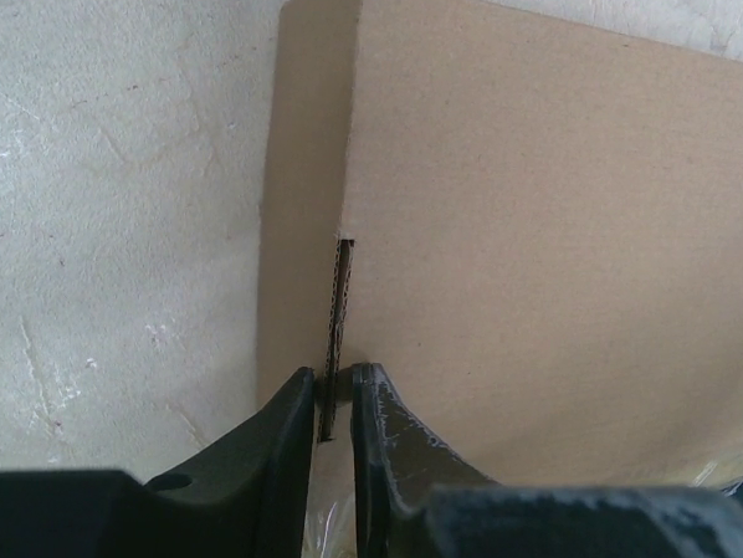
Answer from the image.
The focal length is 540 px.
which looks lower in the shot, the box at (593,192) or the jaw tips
The jaw tips are lower in the shot.

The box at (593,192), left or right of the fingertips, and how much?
Looks like 75 mm right.

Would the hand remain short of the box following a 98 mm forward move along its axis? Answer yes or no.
No.

